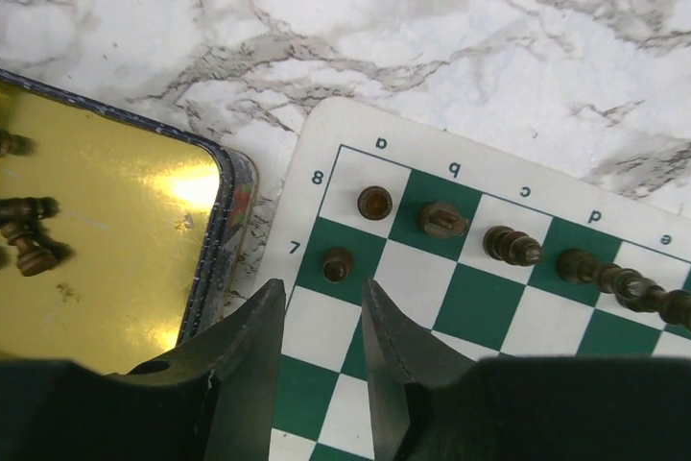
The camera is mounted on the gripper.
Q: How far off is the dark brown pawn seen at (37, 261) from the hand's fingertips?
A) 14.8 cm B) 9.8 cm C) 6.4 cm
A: A)
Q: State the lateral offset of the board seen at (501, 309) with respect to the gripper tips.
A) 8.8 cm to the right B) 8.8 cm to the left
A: A)
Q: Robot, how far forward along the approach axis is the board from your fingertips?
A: 2.4 cm.
